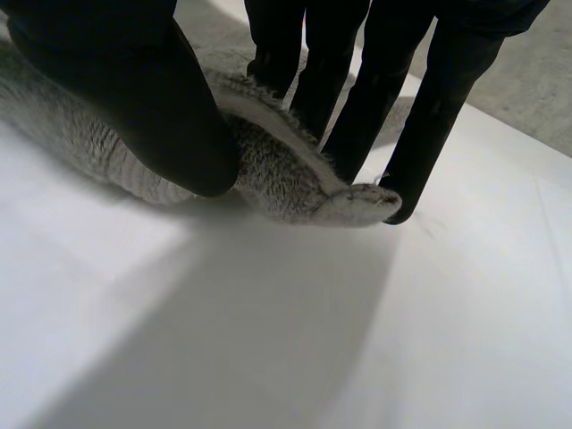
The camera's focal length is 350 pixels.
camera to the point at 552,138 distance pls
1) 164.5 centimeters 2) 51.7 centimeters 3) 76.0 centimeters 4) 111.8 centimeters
2)
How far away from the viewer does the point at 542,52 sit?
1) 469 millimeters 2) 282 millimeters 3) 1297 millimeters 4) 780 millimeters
1)
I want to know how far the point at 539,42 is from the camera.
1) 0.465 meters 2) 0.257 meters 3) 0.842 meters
1)
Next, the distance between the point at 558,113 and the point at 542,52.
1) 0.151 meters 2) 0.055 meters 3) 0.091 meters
3)
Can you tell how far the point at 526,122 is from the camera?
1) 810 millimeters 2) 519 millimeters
2)
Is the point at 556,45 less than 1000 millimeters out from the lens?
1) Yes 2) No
1)
